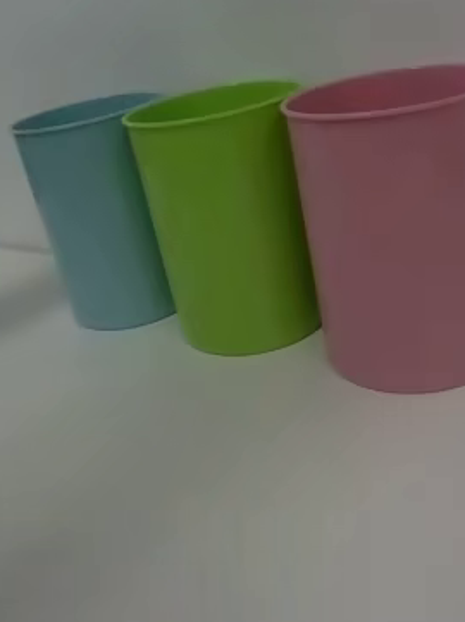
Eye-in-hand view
between the point at (431,211) and the point at (381,395) which is further from camera
Tell me briefly.
Answer:
Probably the point at (381,395).
Which of these is closer to the viewer: the point at (255,276) or the point at (23,552)? Tell me briefly.
Answer:
That would be the point at (23,552).
Give the depth of the point at (248,74) relative to the camera. Tell me briefly.
Answer:
The depth is 62.1 cm.
Say the depth of the point at (455,369). Tell me briefly.
Answer:
Close to 50.5 cm.
How far into the scene is the point at (229,466), counting from the camera? Tell me briefly.
Answer:
Around 48.6 cm.
Please determine how far apart the point at (229,466) and the point at (431,211) are. Tell me briefly.
Answer:
Roughly 22.3 cm in a straight line.
distance the point at (248,74) and the point at (255,276)
Tell me briefly.
Answer:
19.6 cm or so.
